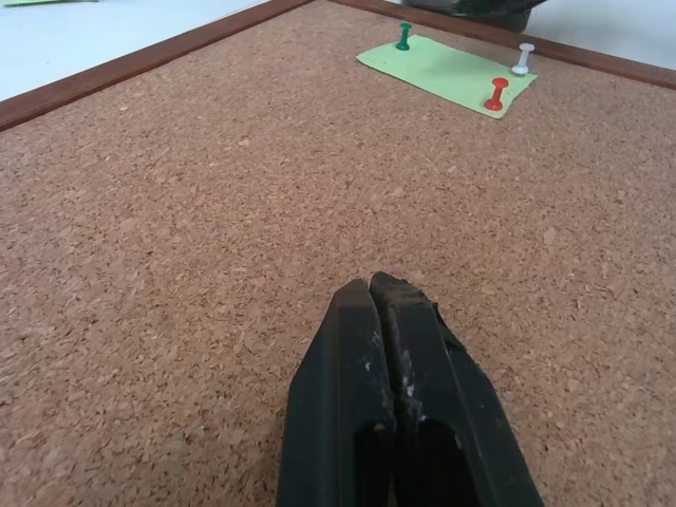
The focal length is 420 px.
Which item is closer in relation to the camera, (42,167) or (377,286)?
(377,286)

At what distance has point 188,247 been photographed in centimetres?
12.1

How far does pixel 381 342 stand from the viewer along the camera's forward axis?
7.0cm

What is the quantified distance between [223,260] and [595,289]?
105 millimetres

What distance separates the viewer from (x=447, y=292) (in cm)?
11.3

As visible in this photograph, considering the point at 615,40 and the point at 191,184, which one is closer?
the point at 191,184

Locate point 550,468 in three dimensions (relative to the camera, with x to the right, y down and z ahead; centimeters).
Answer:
(4.4, 4.4, 8.4)

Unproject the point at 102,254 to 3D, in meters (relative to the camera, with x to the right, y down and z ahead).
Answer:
(-0.068, 0.000, 0.119)

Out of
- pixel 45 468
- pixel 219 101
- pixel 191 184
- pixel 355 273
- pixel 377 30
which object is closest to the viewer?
pixel 45 468

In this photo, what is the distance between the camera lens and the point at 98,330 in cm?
10.3

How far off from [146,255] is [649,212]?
161mm

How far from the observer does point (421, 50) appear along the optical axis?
21.0 centimetres

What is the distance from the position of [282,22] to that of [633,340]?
226mm

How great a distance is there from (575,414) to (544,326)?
23 mm

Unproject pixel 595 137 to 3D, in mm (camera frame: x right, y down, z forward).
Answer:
(104, -48, 167)

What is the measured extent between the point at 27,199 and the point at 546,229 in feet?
0.548

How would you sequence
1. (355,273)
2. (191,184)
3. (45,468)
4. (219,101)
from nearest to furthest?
1. (45,468)
2. (355,273)
3. (191,184)
4. (219,101)

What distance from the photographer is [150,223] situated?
0.127m

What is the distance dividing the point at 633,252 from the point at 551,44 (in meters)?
0.159

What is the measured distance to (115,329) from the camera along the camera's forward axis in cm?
10.3

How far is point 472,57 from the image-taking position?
21.0cm

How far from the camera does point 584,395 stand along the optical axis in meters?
0.095

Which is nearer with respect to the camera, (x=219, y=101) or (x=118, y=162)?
(x=118, y=162)
